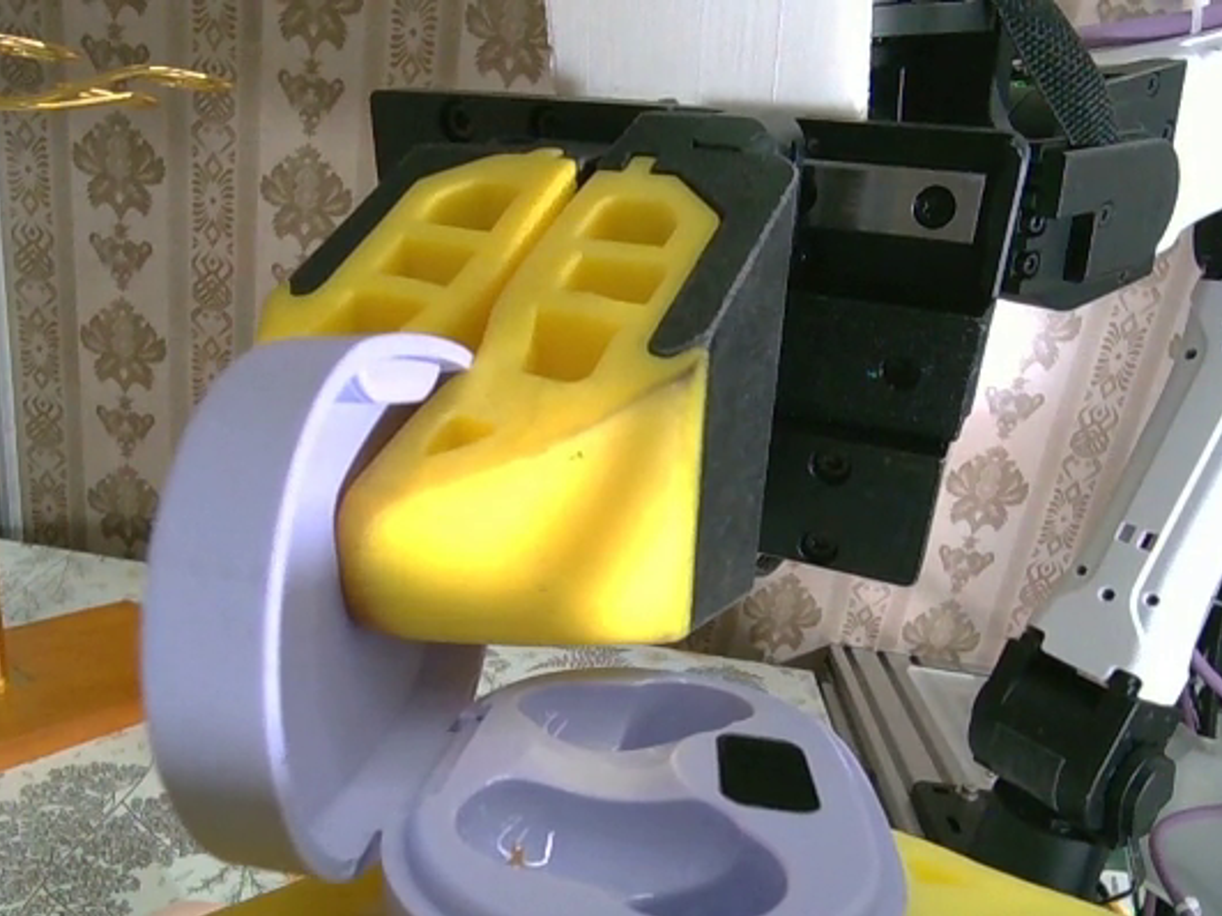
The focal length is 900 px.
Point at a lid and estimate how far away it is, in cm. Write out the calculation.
Position in the image: (302, 723)
Edge pixels: (299, 340), (320, 878)
Apparent size = √((320 - 299)² + (878 - 340)²) = 538 px
Physical size ≈ 4.3 cm
Distance = focal length × physical size / apparent size = 900 × 4.3 / 538 = 7.2 cm
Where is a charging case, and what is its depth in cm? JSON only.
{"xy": [645, 873], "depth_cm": 7.1}
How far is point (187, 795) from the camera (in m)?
0.065
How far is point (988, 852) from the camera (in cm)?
46.1
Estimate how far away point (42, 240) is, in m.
0.684
